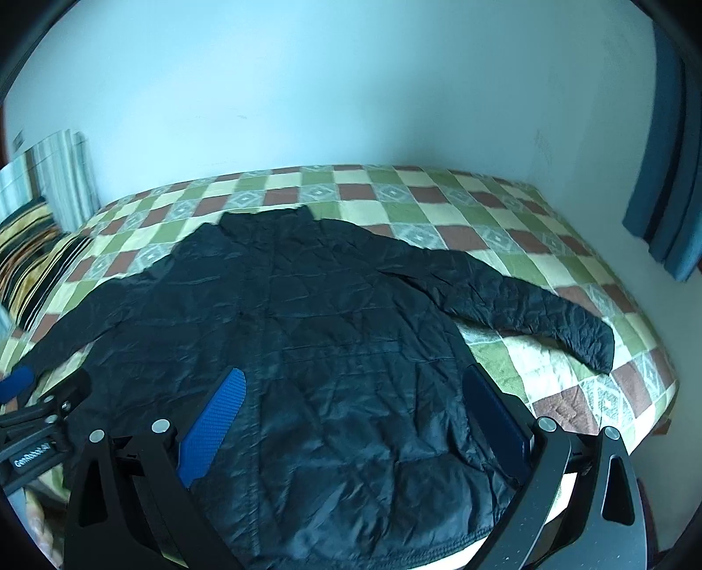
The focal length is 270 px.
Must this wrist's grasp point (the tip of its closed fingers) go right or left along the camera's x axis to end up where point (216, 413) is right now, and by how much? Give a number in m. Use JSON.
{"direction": "left", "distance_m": 0.050}

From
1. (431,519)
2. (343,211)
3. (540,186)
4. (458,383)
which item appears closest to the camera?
(431,519)

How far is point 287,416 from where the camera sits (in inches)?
10.18

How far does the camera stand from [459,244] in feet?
1.692

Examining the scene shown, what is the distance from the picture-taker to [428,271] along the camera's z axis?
1.469 feet

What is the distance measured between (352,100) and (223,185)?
481 mm

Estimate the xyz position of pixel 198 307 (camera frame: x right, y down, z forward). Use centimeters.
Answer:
(-23.5, 2.0, 36.0)

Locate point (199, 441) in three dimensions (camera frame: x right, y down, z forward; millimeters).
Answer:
(-49, 46, 66)

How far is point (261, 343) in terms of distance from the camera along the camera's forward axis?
327mm

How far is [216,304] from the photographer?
367 mm

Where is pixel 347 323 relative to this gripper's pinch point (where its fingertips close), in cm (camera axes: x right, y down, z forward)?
(-1.0, 0.3, 23.2)

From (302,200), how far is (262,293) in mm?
330

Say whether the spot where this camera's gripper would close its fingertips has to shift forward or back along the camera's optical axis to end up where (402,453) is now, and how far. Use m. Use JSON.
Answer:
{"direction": "forward", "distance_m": 0.109}

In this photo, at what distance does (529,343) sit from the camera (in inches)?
13.46

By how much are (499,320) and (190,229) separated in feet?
2.203

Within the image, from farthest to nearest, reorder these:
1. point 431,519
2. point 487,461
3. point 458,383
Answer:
point 458,383 → point 487,461 → point 431,519

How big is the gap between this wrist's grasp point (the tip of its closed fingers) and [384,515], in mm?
176

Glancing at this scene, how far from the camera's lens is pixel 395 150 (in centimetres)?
80.5

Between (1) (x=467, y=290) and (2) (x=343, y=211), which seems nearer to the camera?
(1) (x=467, y=290)

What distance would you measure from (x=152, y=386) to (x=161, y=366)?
31 millimetres

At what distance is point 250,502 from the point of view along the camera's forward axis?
0.598ft

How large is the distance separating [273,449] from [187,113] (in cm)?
99.5

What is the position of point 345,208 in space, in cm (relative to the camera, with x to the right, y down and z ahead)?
(-2.2, -19.8, 60.3)

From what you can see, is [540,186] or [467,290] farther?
[540,186]

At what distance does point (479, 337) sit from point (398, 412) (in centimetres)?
16.7

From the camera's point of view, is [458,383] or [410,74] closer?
[458,383]

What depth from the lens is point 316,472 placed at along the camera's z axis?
216mm
